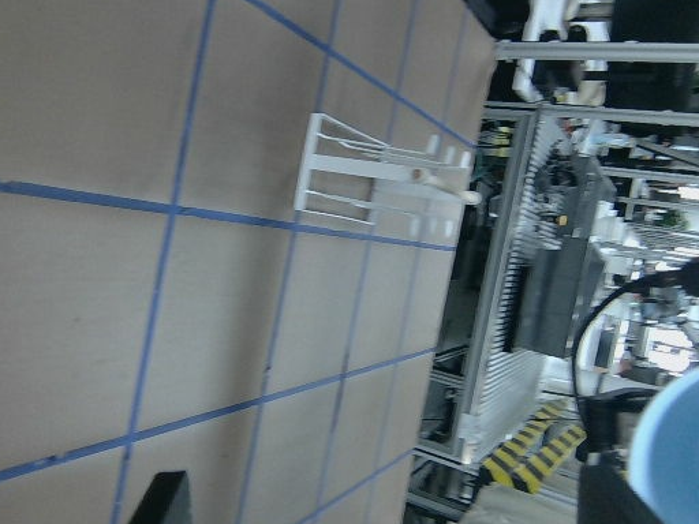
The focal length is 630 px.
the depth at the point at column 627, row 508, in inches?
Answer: 5.0in
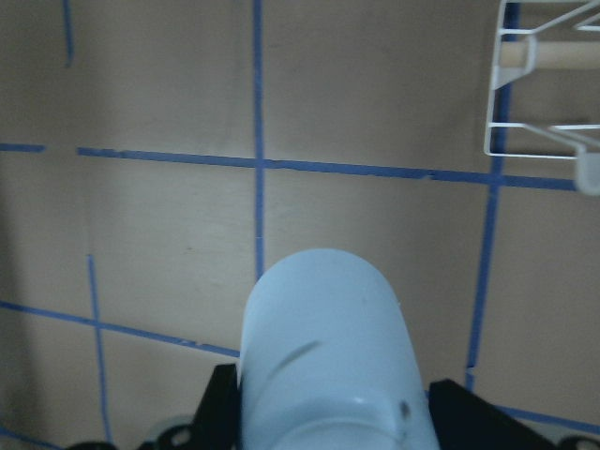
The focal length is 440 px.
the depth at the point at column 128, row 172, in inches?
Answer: 21.1in
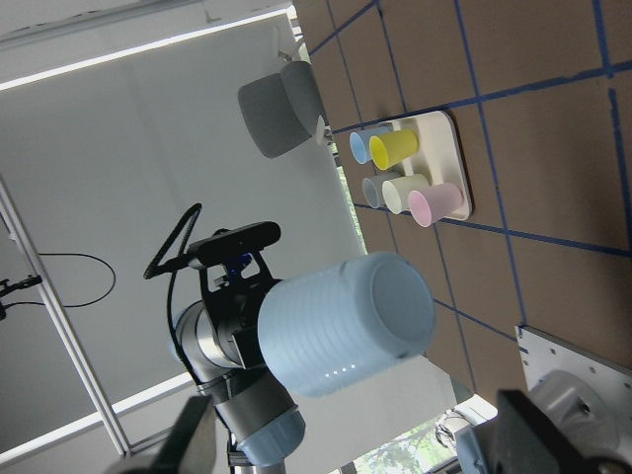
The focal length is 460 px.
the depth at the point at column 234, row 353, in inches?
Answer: 14.8in
